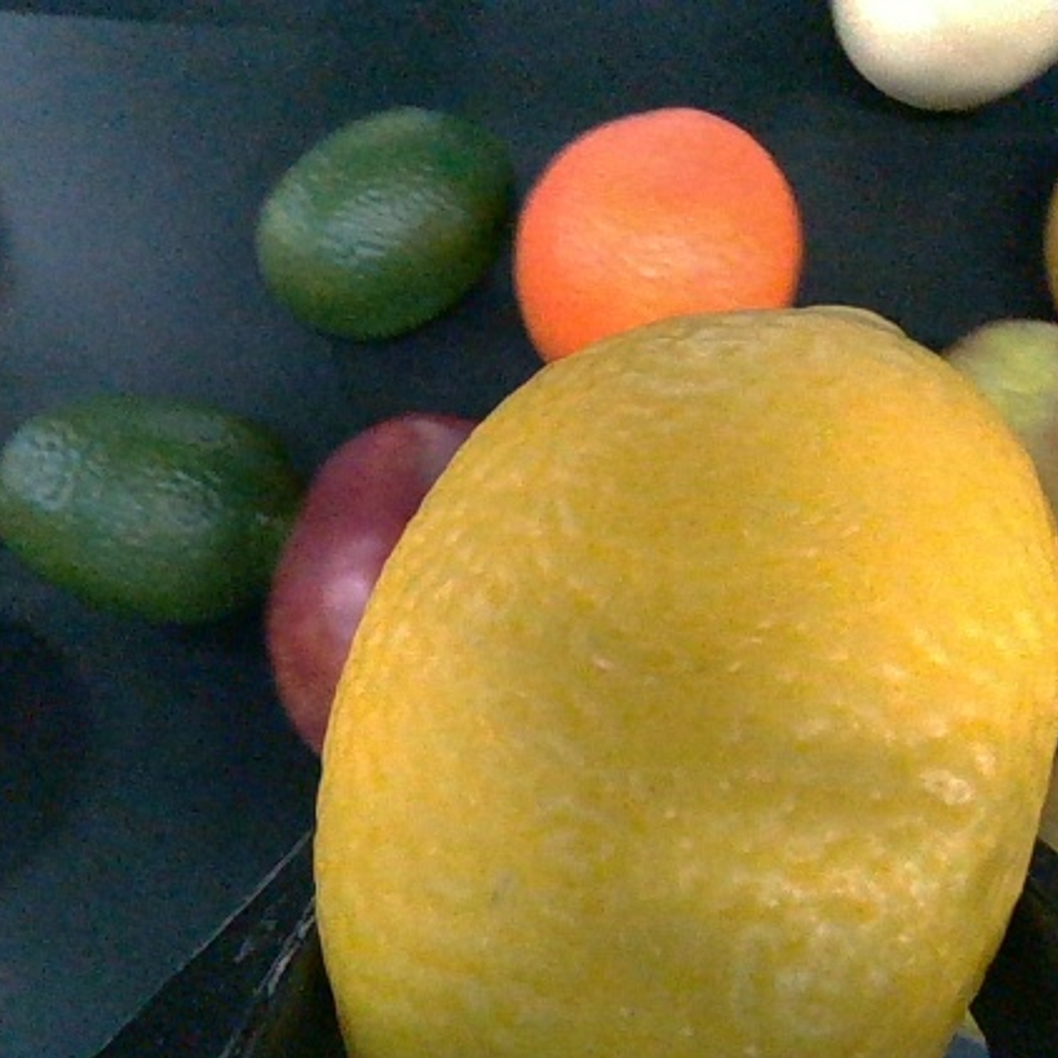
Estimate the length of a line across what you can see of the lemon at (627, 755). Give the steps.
Physical size ≈ 5.8 cm
Endpoints: (322, 755), (1054, 755)
Size in pixels = 1054 - 322 = 732 px
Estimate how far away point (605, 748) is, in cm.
6.7
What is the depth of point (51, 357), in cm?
31.4
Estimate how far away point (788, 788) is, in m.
0.07
